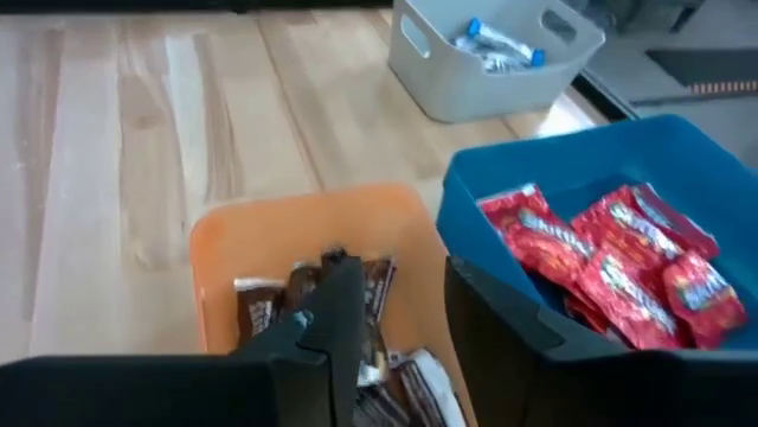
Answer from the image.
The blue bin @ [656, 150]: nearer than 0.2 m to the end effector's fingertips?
no
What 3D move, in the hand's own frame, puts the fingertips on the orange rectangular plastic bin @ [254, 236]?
0.083 m to the left, 0.037 m down, 0.108 m forward
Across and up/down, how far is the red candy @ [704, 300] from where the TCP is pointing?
0.220 m to the right, 0.098 m down
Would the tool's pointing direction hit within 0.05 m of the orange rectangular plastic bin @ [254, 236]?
no
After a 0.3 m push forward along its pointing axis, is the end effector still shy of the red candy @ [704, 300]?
no
